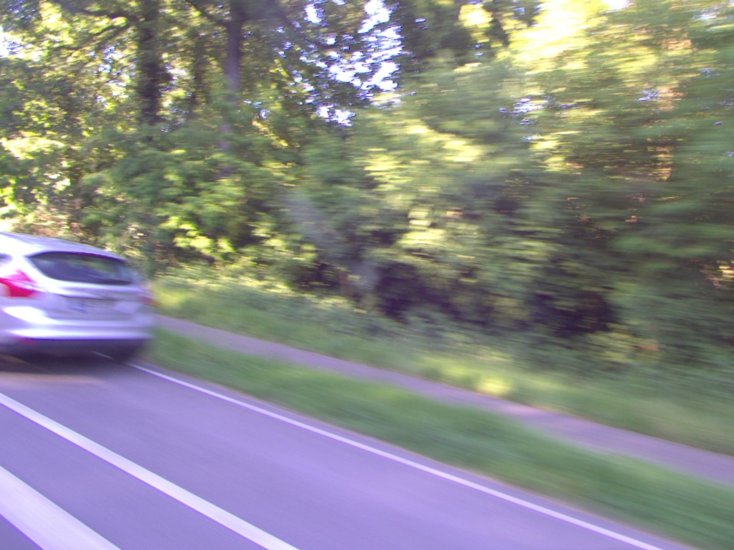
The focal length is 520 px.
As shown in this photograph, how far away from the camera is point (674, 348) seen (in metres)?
9.54

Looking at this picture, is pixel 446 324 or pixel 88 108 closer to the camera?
pixel 446 324

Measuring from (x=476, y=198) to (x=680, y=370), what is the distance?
16.1 feet

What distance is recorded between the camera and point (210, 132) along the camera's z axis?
18.4m

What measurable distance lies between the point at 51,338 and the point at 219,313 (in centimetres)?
764

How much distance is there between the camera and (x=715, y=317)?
8.70m

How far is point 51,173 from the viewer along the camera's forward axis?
24151 mm

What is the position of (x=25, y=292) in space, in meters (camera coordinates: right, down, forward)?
(-3.50, 0.18, 5.85)

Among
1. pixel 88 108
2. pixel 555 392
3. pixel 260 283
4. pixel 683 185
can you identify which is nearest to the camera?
pixel 555 392

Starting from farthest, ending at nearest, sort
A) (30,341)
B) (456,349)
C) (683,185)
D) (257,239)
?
(257,239) → (456,349) → (683,185) → (30,341)

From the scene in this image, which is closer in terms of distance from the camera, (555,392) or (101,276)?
(101,276)

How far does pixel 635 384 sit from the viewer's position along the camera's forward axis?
854cm

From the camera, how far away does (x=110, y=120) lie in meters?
20.9

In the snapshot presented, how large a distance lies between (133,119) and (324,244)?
14.7m

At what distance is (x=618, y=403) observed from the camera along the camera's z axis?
776 centimetres

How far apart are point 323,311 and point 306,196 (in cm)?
299

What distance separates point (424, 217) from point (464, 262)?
128 centimetres

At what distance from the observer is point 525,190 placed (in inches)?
415

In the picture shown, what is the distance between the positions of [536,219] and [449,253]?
1.83 metres

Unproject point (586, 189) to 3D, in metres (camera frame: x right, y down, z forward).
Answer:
(5.01, -1.90, 11.48)

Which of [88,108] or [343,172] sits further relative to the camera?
[88,108]

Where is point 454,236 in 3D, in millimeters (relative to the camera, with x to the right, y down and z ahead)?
(1837, -773, 10738)

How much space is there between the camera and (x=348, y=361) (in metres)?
10.4
